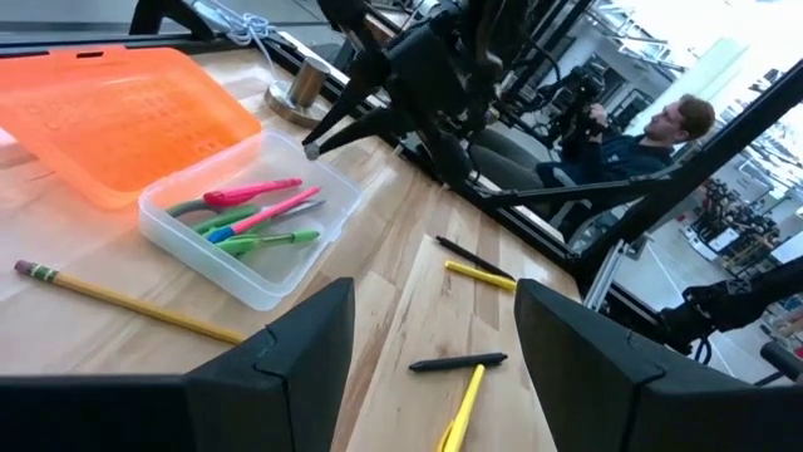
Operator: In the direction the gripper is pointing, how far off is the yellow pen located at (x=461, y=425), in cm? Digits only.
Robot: 17.0
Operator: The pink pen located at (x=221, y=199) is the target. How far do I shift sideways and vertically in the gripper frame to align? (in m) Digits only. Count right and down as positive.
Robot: (-0.174, 0.042)
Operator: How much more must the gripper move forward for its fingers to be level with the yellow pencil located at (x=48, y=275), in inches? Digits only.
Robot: 4.9
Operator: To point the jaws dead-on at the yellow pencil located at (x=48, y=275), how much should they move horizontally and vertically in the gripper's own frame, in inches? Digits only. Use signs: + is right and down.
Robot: (-9.0, 2.2)
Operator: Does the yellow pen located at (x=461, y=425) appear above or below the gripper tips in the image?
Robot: below
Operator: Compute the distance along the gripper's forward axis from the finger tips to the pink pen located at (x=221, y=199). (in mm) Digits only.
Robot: 251
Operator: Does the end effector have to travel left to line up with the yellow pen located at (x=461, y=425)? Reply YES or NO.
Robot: NO
